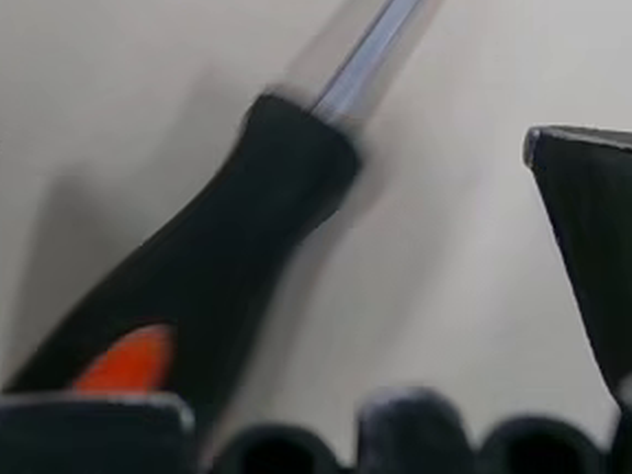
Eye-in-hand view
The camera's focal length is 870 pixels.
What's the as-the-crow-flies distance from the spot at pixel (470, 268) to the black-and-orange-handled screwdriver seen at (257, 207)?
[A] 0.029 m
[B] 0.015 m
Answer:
A
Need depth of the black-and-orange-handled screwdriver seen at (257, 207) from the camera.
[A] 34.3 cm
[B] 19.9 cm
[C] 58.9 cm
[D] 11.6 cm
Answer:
D
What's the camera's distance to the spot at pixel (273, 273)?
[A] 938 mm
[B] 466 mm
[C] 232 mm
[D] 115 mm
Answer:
D
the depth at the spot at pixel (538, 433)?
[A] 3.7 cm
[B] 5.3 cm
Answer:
B
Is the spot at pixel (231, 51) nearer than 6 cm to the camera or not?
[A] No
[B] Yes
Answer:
A
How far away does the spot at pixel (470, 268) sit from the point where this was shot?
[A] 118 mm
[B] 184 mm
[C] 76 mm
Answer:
A
